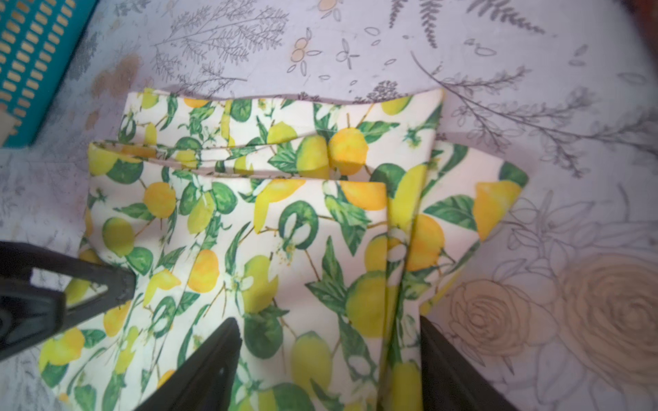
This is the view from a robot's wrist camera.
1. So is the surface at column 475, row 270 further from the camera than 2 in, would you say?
Yes
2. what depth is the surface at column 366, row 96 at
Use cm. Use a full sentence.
The camera is separated from the surface at column 366, row 96 by 12.7 cm.
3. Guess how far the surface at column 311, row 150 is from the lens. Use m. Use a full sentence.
In this image, the depth of the surface at column 311, row 150 is roughly 0.115 m.
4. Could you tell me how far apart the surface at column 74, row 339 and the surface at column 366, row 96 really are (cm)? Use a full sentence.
The 3D distance between the surface at column 74, row 339 and the surface at column 366, row 96 comes to 23.5 cm.
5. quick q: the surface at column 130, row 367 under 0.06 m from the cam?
No
